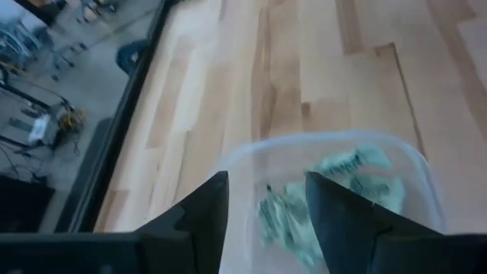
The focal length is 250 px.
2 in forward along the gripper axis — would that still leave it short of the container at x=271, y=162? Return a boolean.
True
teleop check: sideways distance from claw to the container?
Right: 0.5 in.
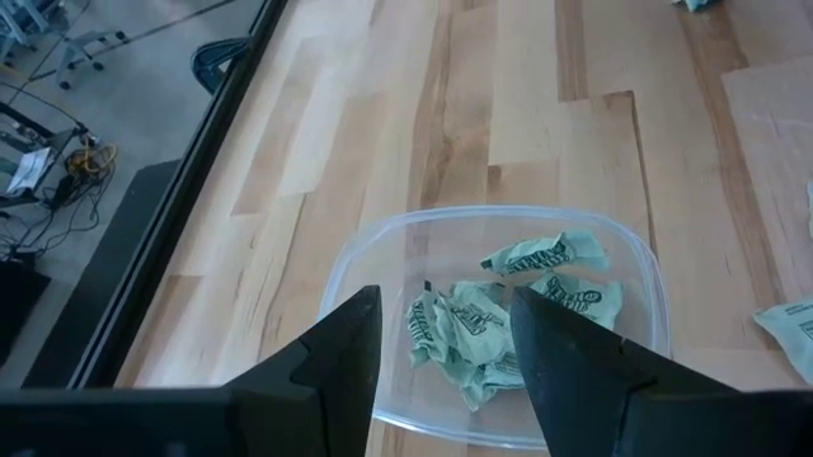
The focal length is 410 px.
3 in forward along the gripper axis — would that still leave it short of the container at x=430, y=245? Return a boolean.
True
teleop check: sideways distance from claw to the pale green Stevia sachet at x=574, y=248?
Right: 2.4 in.
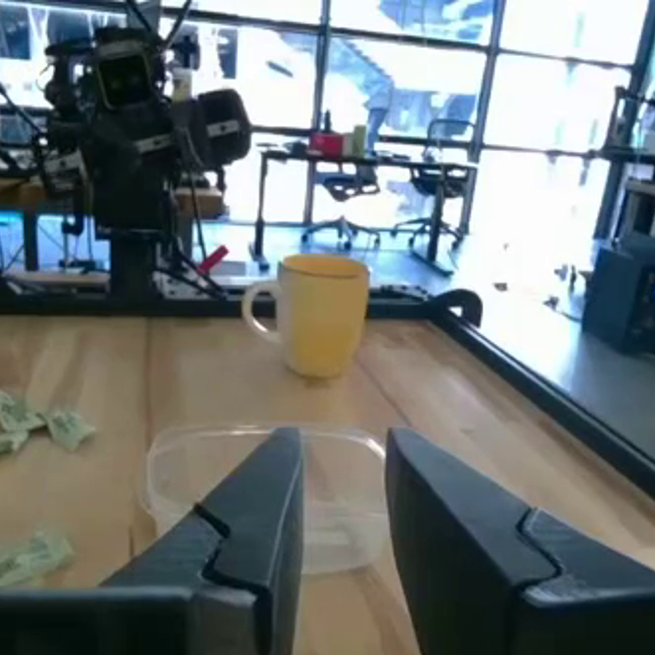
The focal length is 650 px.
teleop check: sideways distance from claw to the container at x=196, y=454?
Left: 2.9 in.
